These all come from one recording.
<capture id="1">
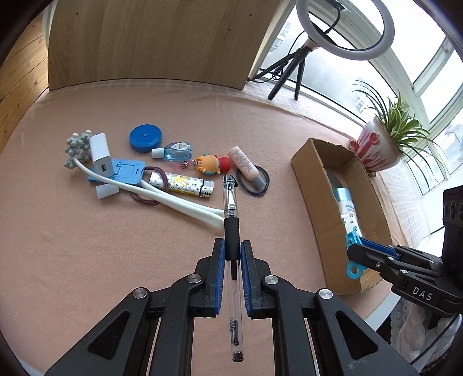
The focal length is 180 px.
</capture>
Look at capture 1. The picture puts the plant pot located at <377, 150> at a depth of 364 millimeters.
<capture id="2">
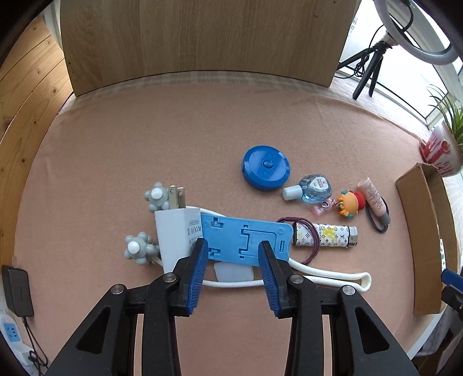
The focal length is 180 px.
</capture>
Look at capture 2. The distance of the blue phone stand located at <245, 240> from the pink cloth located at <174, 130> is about 150 millimeters.
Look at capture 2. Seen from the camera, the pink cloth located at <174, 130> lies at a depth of 192 millimeters.
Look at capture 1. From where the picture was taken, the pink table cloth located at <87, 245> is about 144 millimeters away.
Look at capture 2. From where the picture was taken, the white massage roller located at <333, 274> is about 144 millimeters away.
